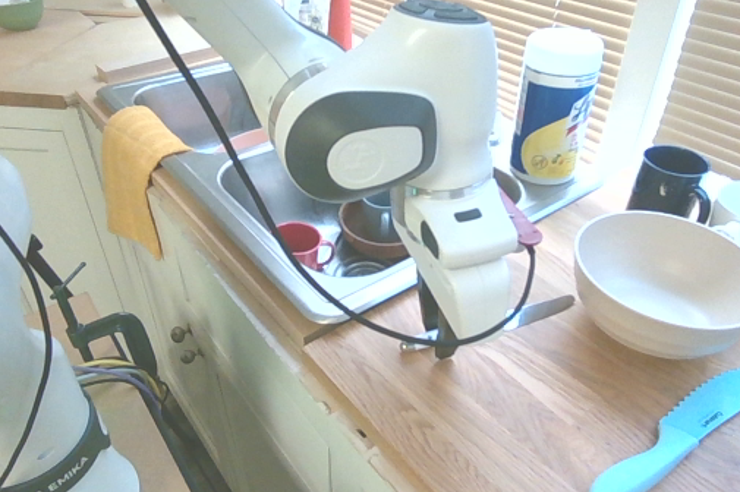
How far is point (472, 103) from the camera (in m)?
0.417
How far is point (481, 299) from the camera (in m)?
0.453
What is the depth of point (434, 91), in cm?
40.5
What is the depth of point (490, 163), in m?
0.466
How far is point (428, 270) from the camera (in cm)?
53.1
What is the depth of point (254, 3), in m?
0.435
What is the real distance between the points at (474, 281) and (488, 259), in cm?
2.0
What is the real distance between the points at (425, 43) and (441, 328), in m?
0.277
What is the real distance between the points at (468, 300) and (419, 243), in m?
0.106
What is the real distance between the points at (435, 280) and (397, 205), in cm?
7.8
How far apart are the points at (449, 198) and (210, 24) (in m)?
0.224
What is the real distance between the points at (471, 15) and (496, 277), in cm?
19.4
